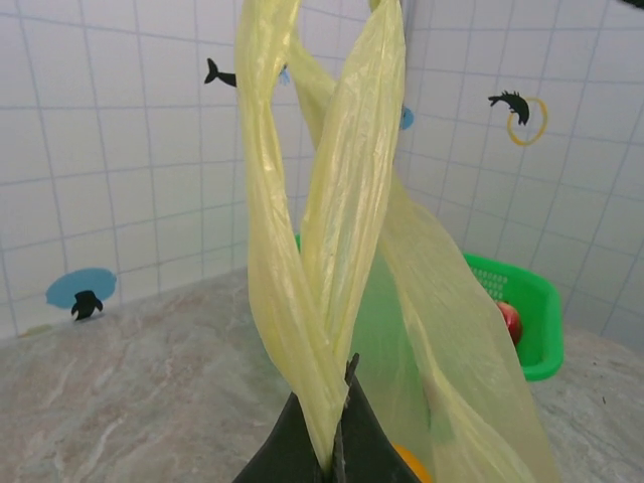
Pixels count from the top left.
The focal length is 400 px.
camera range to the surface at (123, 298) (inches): 24.0
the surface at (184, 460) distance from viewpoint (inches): 14.1
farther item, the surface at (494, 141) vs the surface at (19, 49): surface at (494, 141)
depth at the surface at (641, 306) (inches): 24.7
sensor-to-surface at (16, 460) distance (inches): 13.6
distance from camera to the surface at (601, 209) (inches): 25.3
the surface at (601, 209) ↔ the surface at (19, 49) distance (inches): 33.0
